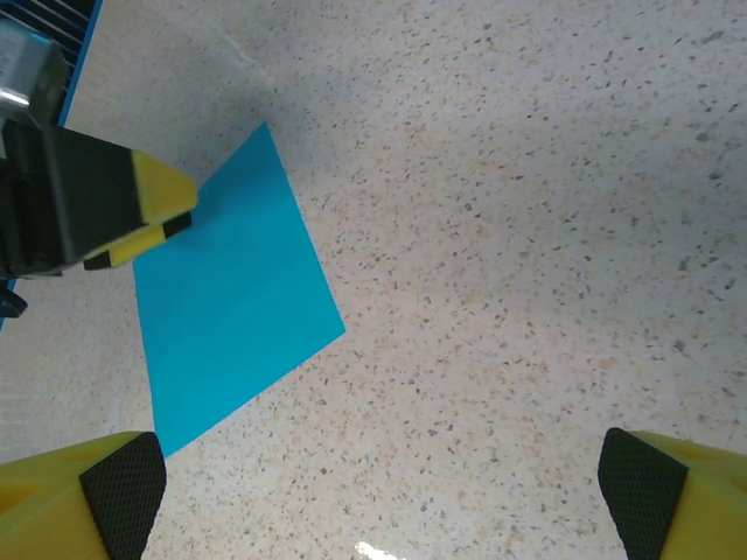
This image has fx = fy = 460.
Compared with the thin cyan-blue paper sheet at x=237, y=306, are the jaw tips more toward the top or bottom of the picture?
Bottom.
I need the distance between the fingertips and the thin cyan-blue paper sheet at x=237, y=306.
25.0 cm.
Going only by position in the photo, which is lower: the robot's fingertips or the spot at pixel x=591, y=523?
The spot at pixel x=591, y=523.
